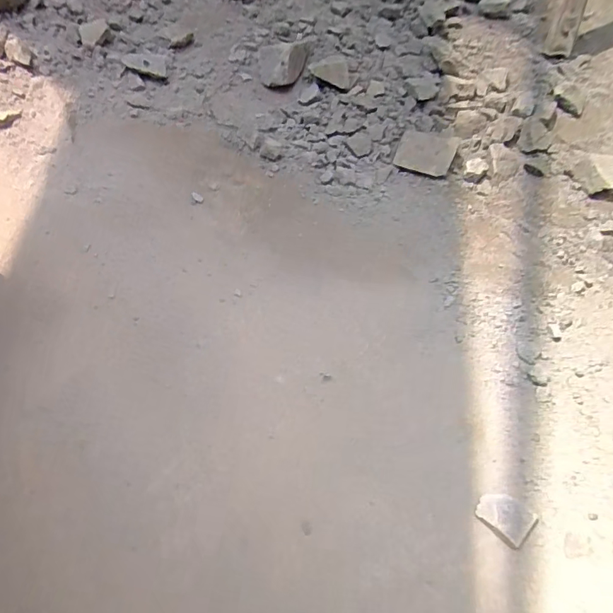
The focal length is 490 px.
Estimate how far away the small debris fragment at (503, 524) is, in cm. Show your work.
Endpoints: (481, 496), (528, 536)
Actual span: about 6.1 cm
Apparent span = sqrt((528 - 481)^2 + (536 - 496)^2) = 62 px
Depth = focal length * actual span / apparent span = 490 * 6.1 / 62 = 48.2 cm
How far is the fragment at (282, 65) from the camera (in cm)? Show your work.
Endpoints: (257, 64), (305, 64)
Actual span: about 7.3 cm
Apparent span = 305 - 257 = 48 px
Depth = focal length * actual span / apparent span = 490 * 7.3 / 48 = 74.5 cm
